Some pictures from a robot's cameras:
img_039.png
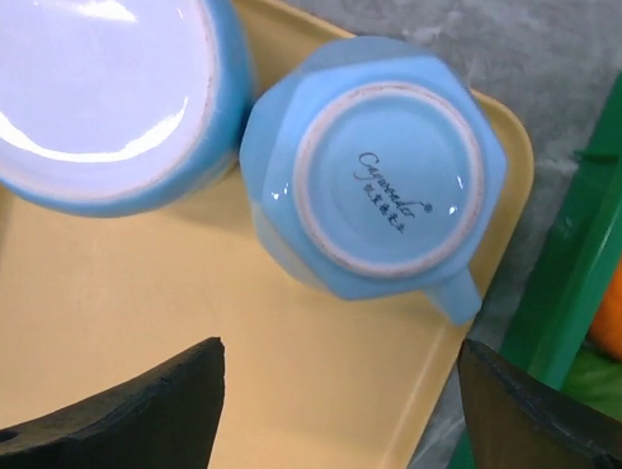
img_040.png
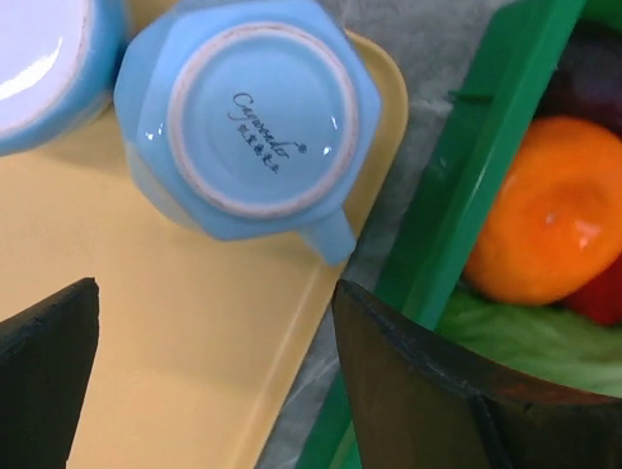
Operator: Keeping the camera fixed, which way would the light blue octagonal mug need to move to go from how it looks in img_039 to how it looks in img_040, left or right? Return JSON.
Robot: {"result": "left"}
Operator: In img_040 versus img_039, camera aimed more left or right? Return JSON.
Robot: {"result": "right"}
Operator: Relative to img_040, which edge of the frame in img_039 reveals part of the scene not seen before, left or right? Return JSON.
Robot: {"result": "left"}
